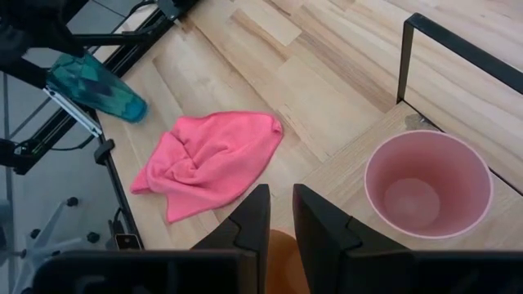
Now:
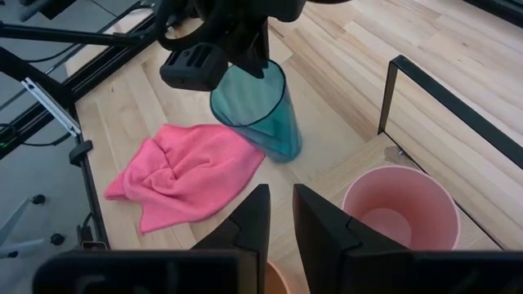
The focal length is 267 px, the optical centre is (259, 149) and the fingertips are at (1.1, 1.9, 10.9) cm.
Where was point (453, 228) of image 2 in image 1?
[485, 189]
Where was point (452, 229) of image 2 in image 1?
[484, 190]
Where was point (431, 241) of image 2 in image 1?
[463, 207]
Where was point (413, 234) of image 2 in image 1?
[441, 203]
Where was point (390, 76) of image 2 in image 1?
[405, 38]
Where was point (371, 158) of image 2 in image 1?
[391, 128]
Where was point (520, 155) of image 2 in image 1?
out of view
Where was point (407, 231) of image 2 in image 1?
[435, 200]
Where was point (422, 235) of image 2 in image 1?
[453, 203]
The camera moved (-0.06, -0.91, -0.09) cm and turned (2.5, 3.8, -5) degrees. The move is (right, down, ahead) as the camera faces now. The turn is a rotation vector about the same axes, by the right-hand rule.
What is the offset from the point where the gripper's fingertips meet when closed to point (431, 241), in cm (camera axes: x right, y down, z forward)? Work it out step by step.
Match in image 1: (463, 207)
Lens distortion: small
Corrected for the turn = (463, 207) rotated by (-2.5, -3.8, 5) degrees = (432, 233)
Shift in y = 233 - 241 = -8 px, too small to triangulate
Depth by eye ≈ 23.1 cm
Right of the camera ≈ 15.1 cm
Down from the camera ≈ 8.0 cm
Offset = (right, down, depth) - fingertips = (15.1, 8.0, 23.1) - (1.1, 1.9, 10.9) = (14.0, 6.1, 12.2) cm
Would closing now pinch that exact spot? no
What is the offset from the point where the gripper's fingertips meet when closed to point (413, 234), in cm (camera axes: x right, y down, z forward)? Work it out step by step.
Match in image 1: (441, 203)
Lens distortion: small
Corrected for the turn = (441, 203) rotated by (-2.5, -3.8, 5) degrees = (412, 227)
Shift in y = 227 - 234 = -7 px, too small to triangulate
Depth by eye ≈ 28.1 cm
Right of the camera ≈ 16.3 cm
Down from the camera ≈ 9.1 cm
Offset = (right, down, depth) - fingertips = (16.3, 9.1, 28.1) - (1.1, 1.9, 10.9) = (15.2, 7.2, 17.2) cm
Would closing now pinch that exact spot? no
